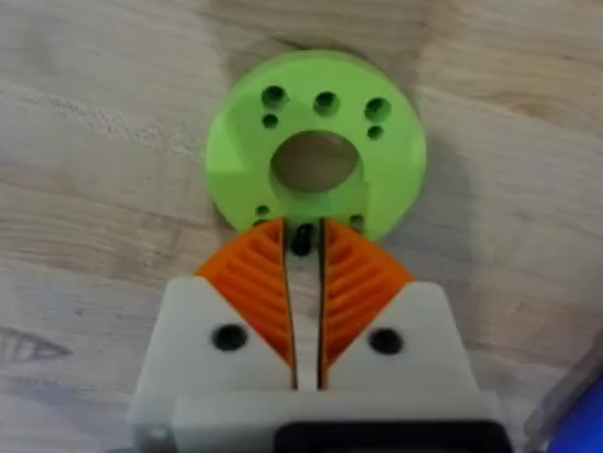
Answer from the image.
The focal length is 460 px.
Taking the lime-green disc at (x=313, y=145) as the closer one, how much farther is point (x=27, y=290), in millimetres?
41 mm
Give the depth of point (x=81, y=248) relative to the camera. I need it in millimetres.
224 mm
Could you estimate how much farther point (x=24, y=352) is from the camera than point (x=354, y=84), in millimetres?
98 mm
Camera distance of point (x=342, y=103), in millimetres?
167 mm
how far away is point (x=406, y=200) from the camera in this shot
I need it in millimetres.
192 mm
Depth of point (x=511, y=102) from the viewer, in millimetres?
191 mm
